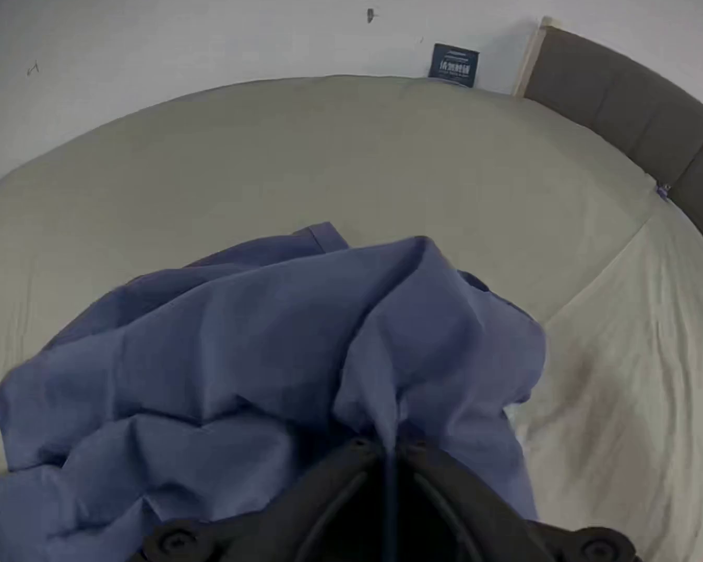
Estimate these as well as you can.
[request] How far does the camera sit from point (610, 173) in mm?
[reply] about 416 mm
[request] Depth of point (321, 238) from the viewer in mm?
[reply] about 195 mm
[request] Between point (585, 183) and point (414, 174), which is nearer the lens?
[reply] point (414, 174)
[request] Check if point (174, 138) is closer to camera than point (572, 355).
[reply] no
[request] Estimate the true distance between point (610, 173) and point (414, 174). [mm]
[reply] about 466 mm
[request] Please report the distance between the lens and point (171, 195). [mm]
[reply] about 276 mm
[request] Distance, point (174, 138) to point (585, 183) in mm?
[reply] about 658 mm
